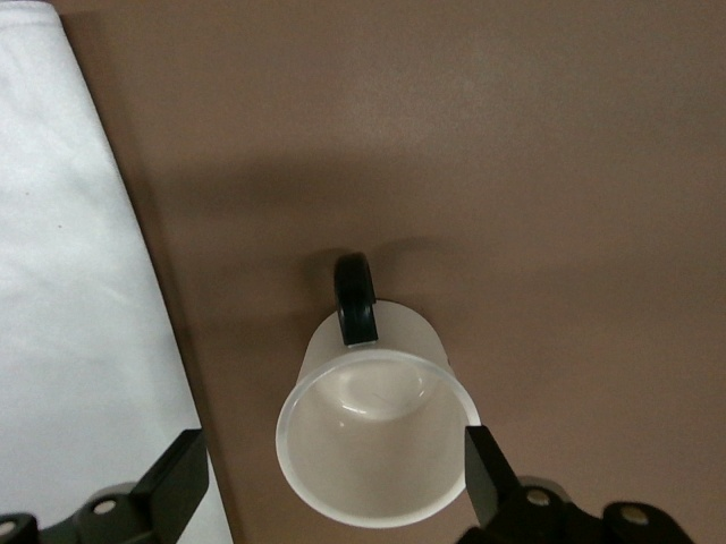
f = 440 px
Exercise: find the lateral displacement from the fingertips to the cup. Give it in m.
right: 0.020
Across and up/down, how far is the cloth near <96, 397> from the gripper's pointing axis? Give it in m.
left: 0.165; down: 0.036
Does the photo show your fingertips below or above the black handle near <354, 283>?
below
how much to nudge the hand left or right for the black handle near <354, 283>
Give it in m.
right: 0.006
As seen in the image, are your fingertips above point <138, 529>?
yes
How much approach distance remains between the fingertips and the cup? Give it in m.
0.119
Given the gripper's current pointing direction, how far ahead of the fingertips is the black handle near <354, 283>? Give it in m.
0.046
